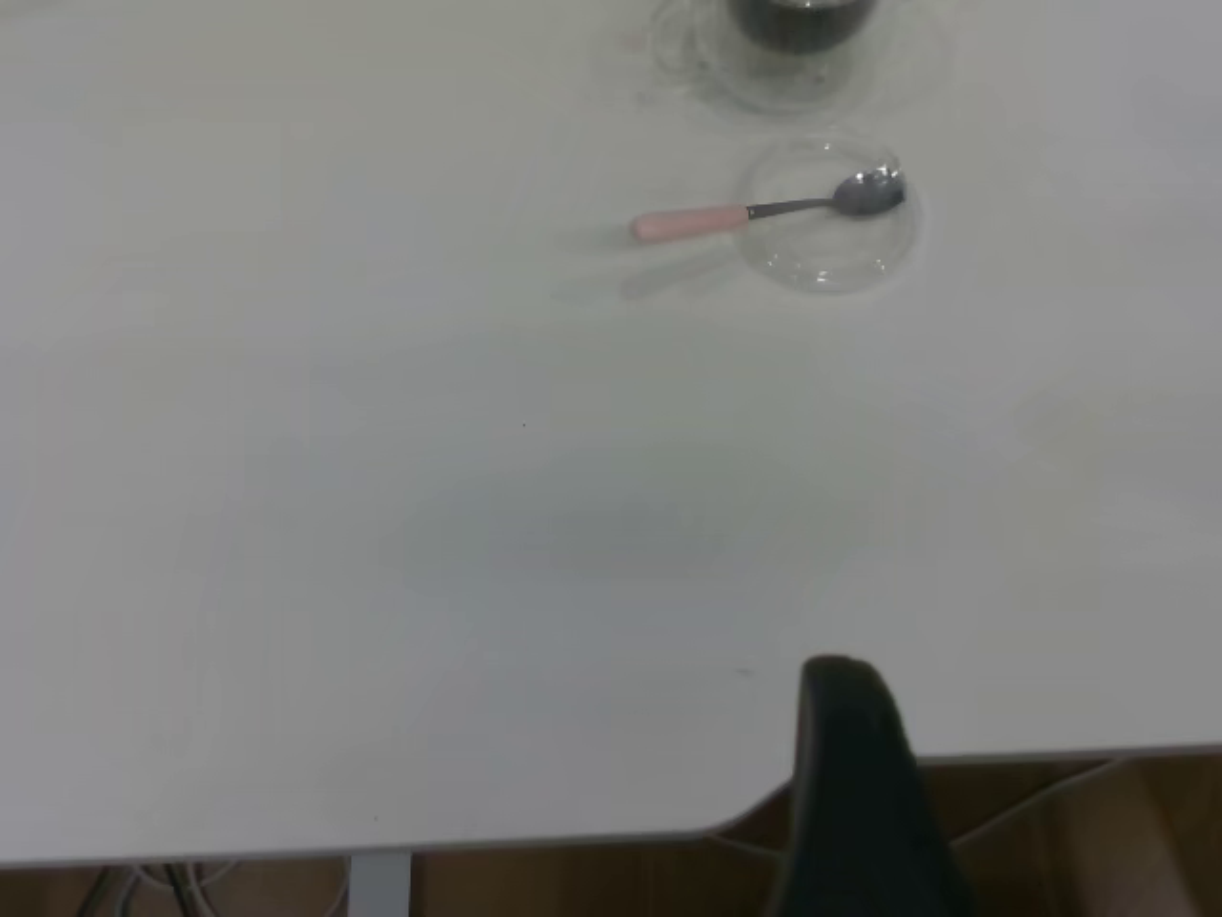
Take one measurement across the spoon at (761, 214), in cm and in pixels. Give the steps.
Physical size ~ 13.1 cm
Edge pixels: (639, 240), (904, 185)
Size in pixels = sqrt((904 - 639)**2 + (240 - 185)**2) = 271 px
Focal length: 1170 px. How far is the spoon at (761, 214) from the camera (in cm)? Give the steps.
Depth = focal length * physical size / size in pixels = 1170 * 13.1 / 271 = 56.6 cm
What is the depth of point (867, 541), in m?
0.496
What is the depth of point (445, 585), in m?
0.490
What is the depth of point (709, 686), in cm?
47.1
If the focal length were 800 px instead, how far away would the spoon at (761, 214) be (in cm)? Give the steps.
Depth = focal length * physical size / size in pixels = 800 * 13.1 / 271 = 38.7 cm
